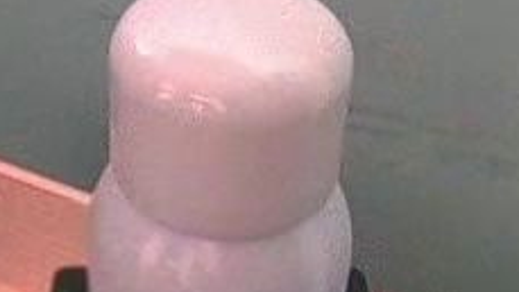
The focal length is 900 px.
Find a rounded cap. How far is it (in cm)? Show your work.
Position in the image: (230, 62)
Opposite edges: (112, 107), (345, 107)
Span in the image = 345 - 112 = 233 px
True span ~ 3.1 cm
Depth = focal length * true span / span in the image = 900 * 3.1 / 233 = 12.0 cm
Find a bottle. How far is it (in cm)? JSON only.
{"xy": [220, 211], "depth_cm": 11.8}
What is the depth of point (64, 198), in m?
0.325
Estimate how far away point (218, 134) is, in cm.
11.3
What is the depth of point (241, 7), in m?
0.121
